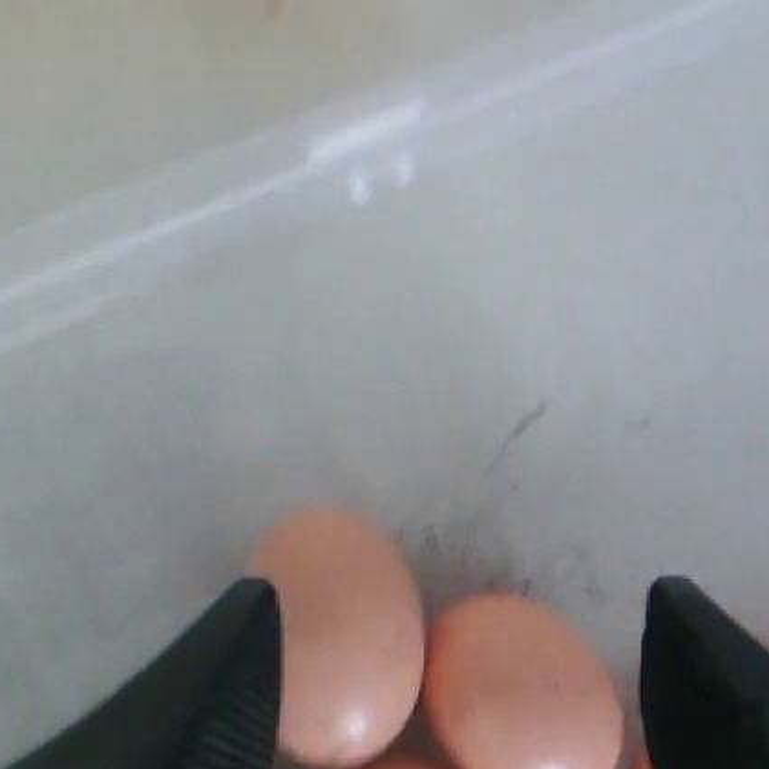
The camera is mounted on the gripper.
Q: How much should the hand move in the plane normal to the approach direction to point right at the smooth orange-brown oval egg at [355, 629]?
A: left 2.5 cm, down 4.3 cm
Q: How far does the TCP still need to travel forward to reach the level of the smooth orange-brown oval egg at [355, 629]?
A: ~6.6 cm
